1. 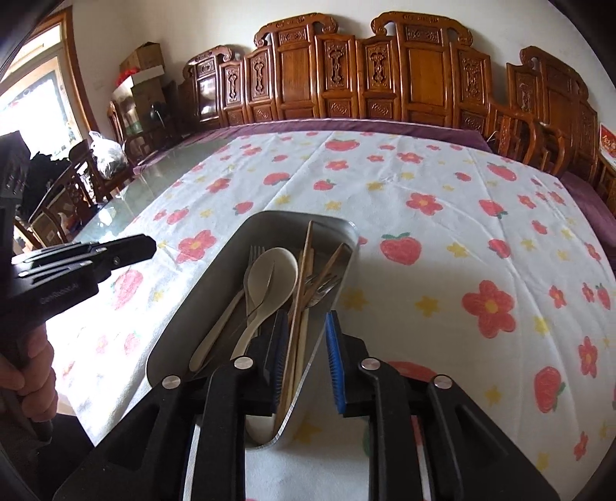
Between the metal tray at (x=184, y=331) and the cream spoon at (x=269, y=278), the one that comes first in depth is the metal tray.
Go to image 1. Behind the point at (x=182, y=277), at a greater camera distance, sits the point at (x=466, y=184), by 2.3 inches.
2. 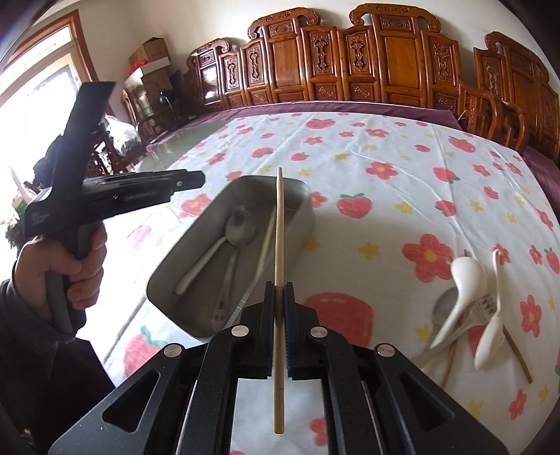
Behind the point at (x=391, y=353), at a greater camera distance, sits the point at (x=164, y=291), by 6.3 inches.
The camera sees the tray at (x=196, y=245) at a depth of 10.2 inches.
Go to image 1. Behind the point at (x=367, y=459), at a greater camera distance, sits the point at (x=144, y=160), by 43.2 inches.
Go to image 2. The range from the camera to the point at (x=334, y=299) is 8.1 inches.
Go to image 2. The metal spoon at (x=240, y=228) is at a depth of 10.7 inches.
